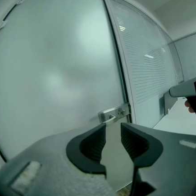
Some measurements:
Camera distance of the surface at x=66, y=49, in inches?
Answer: Roughly 10.2 in.
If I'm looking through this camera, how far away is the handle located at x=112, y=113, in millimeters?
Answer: Roughly 333 mm.
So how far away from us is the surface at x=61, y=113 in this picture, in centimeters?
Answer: Roughly 27.1 cm.
